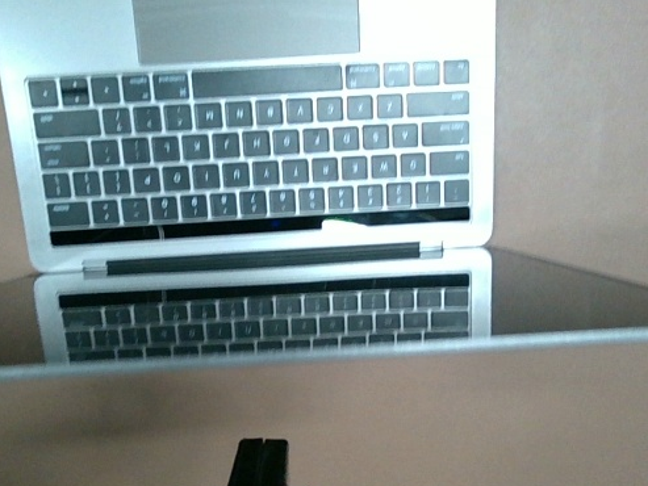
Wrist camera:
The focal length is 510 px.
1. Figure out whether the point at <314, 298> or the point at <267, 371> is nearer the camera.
The point at <314, 298>.
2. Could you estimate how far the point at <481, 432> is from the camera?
About 0.368 m.
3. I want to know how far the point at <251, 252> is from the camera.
About 0.330 m.
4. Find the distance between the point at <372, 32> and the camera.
About 0.320 m.
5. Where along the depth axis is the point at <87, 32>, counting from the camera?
About 0.304 m.
